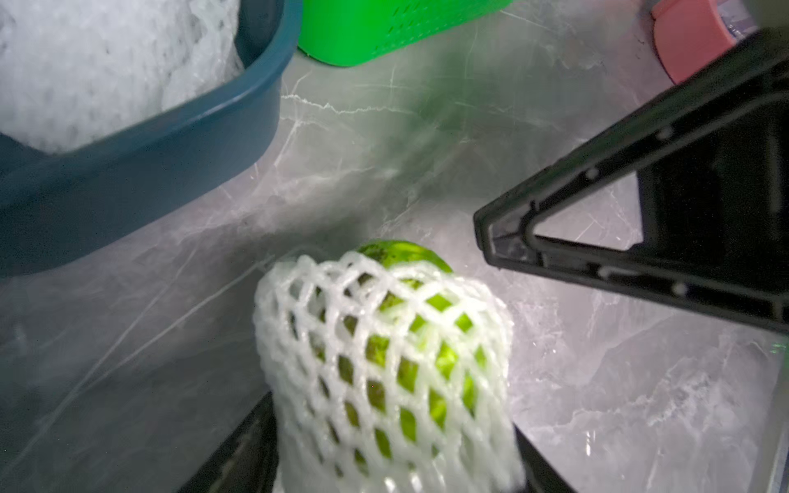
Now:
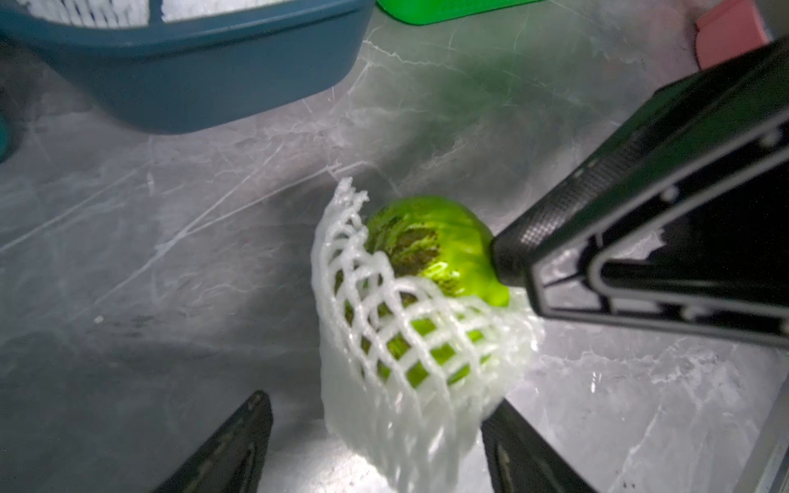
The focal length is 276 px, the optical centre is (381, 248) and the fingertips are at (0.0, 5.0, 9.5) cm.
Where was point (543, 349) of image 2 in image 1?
[531, 421]
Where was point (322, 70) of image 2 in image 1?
[241, 150]
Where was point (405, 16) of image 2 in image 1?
[336, 58]
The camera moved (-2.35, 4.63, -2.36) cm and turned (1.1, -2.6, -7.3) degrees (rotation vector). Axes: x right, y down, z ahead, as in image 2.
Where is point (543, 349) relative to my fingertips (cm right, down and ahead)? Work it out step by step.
Match in image 1: (531, 421)
Lens distortion: small
Corrected for the turn = (531, 421) rotated by (-1.1, 2.6, 7.3) degrees = (525, 452)
Parallax in y = 452 - 349 = 103 px
Pixels from centre = 452 - 248 = 204 px
Depth = (focal length · move down - pixels from centre · move ahead) / parallax = (276 · 4.63 - 204 · (-2.36)) / 103 = (1277.88 - (-481.44)) / 103 = 1759.32 / 103 = 17.1 cm
Right of the camera ≈ 10.1 cm
Down from the camera ≈ 5.9 cm
From the fingertips = (right, down, depth) - fingertips = (10.1, 5.9, 17.1) - (0.0, 5.0, 9.5) = (10.1, 0.9, 7.6) cm
Between the fingers? no
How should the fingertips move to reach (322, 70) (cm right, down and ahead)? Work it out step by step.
Match in image 1: (241, 150)
Lens distortion: small
Corrected for the turn = (241, 150) rotated by (-1.1, 2.6, 7.3) degrees = (270, 142)
Parallax in y = 142 - 70 = 72 px
Pixels from centre = 142 - 248 = -106 px
Depth = (focal length · move down - pixels from centre · move ahead) / parallax = (276 · 4.63 - (-106) · (-2.36)) / 72 = (1277.88 - 250.16) / 72 = 1027.72 / 72 = 14.3 cm
Right of the camera ≈ -3.1 cm
Down from the camera ≈ -8.6 cm
From the fingertips = (right, down, depth) - fingertips = (-3.1, -8.6, 14.3) - (0.0, 5.0, 9.5) = (-3.1, -13.6, 4.8) cm
Between the fingers? no
